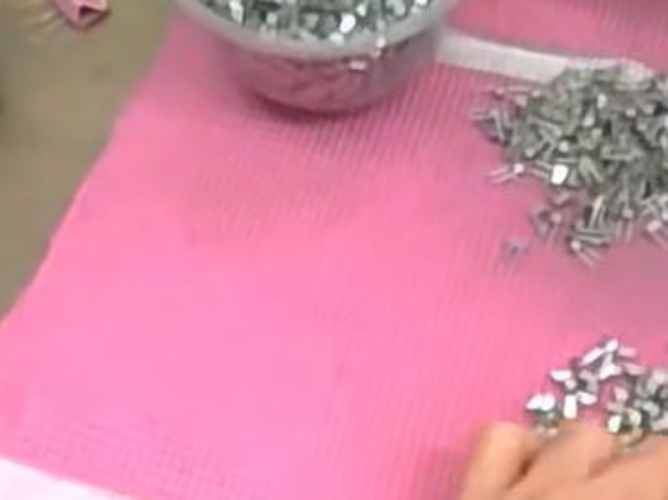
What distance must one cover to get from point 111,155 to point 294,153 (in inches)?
2.69

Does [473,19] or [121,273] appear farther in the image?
[473,19]

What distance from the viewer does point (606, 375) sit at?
41.4 centimetres

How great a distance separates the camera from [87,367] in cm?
42.9

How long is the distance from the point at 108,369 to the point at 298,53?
125 mm

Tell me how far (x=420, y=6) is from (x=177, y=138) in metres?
0.106

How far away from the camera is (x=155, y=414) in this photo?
41.9 cm

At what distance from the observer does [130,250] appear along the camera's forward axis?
0.455 metres

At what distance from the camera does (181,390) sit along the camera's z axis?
0.425 meters

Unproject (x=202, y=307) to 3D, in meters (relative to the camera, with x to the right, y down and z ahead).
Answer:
(-0.046, 0.020, 0.443)

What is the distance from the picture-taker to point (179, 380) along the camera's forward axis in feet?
1.402

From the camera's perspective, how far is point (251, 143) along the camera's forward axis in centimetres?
47.7

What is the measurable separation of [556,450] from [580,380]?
0.055 metres

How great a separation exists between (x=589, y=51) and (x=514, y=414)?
163 millimetres

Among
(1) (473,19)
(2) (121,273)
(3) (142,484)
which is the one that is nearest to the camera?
(3) (142,484)

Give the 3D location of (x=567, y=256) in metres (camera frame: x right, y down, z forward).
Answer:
(0.082, 0.002, 0.442)

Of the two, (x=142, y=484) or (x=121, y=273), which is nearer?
(x=142, y=484)

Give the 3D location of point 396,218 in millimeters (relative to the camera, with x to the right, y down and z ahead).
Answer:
(22, -11, 457)

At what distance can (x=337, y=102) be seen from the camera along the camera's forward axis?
0.457 metres

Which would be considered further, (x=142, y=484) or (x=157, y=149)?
(x=157, y=149)

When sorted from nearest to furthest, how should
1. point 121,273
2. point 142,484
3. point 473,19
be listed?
point 142,484
point 121,273
point 473,19

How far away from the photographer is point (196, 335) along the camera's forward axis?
0.437 m

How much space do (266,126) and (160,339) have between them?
95mm
